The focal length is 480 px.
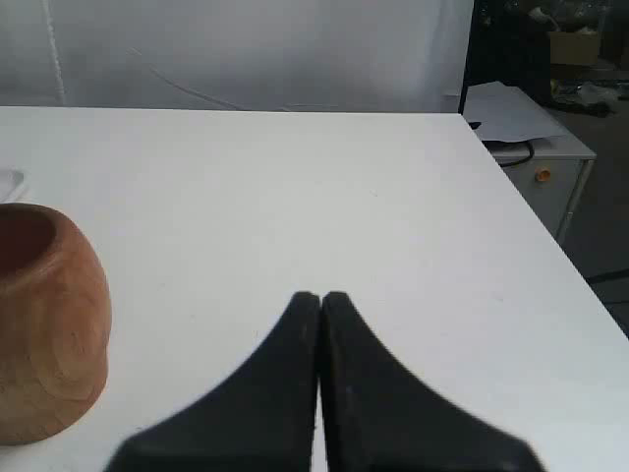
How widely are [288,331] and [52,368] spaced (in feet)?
0.614

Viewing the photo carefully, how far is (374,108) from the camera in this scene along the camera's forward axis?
80.5cm

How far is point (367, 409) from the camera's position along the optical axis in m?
0.066

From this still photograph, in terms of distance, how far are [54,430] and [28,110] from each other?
0.519 metres

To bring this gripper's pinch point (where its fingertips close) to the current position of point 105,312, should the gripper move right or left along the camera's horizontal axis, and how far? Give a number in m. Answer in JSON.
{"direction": "left", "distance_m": 0.122}

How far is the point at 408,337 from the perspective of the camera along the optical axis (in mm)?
346

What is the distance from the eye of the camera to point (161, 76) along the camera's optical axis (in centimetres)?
76.7

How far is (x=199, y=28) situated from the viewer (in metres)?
0.736

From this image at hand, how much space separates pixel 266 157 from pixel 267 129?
8.2cm

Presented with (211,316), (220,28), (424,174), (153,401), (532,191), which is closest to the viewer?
(153,401)

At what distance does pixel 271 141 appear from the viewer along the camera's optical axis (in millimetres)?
607

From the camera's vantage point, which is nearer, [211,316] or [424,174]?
[211,316]

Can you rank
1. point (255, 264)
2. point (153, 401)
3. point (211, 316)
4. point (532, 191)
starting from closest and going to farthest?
point (153, 401) < point (211, 316) < point (255, 264) < point (532, 191)

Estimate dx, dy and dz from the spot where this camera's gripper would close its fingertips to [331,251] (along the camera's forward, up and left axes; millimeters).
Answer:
(307, 2, -15)

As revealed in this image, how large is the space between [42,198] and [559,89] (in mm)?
1830

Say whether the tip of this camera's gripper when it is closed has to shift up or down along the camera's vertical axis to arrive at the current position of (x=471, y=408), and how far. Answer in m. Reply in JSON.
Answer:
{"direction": "down", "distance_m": 0.085}

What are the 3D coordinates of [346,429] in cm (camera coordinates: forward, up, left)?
(6.1, -2.7, -0.4)

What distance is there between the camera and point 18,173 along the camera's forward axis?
514 mm

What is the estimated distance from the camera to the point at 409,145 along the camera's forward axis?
615mm

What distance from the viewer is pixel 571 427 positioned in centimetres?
29.3

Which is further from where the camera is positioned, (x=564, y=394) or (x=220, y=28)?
(x=220, y=28)

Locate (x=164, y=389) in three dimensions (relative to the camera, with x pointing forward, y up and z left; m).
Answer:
(0.303, -0.108, 0.092)

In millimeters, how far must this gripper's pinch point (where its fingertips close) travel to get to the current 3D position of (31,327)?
163

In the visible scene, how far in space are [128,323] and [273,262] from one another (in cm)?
12.3

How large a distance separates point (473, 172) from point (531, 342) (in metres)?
0.254

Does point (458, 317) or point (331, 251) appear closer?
point (458, 317)

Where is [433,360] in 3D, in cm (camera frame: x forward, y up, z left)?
(33.1, -9.8, -8.2)
